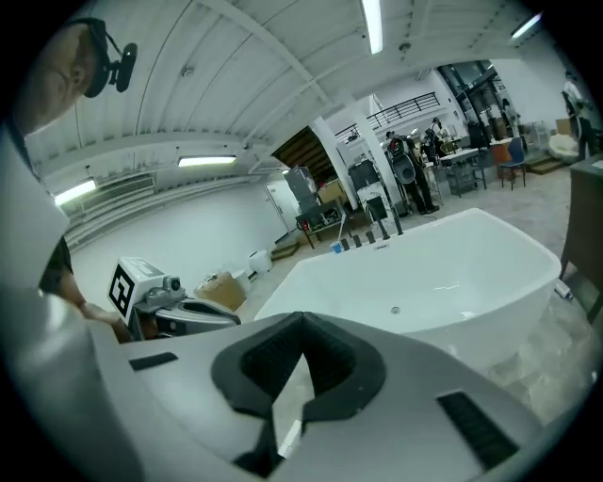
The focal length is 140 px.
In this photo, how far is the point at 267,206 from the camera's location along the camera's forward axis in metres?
4.81

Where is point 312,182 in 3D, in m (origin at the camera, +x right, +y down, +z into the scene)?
(0.208, -1.640, 3.609)

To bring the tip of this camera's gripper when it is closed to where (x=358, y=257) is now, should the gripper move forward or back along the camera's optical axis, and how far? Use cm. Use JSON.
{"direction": "forward", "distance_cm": 89.4}

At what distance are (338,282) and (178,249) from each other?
10.637 feet

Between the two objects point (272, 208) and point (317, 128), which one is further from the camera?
point (272, 208)

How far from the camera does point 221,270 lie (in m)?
3.13

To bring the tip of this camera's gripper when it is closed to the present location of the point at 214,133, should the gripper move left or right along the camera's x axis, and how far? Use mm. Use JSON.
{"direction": "left", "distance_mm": 1531}

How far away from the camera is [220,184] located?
3.19m

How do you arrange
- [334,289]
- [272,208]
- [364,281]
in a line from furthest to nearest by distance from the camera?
[272,208] > [334,289] > [364,281]

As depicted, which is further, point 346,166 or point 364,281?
point 346,166

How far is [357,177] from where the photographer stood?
9.496 ft

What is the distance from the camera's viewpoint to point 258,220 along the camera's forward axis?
438.5 cm

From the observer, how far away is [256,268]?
3.61m

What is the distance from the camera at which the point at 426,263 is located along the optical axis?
0.78 m

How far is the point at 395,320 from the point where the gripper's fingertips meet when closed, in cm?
103.4

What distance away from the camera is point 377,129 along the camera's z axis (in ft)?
17.19

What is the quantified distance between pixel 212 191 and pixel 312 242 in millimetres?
3002

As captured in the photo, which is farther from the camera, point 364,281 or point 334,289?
point 334,289

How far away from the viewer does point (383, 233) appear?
90.0 cm

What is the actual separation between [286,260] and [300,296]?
2539mm

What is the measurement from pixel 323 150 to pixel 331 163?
0.49 m

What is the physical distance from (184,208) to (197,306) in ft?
12.26

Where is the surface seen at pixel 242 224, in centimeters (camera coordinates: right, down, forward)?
(-177.8, -55.7, 389.6)

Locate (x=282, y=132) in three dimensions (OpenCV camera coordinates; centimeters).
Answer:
(-52.9, -265.0, 286.2)

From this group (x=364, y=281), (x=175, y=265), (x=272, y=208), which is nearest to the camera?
(x=364, y=281)

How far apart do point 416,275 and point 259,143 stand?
11.929ft

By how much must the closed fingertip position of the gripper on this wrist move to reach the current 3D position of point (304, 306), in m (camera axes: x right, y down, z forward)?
(0.009, 0.431, 0.944)
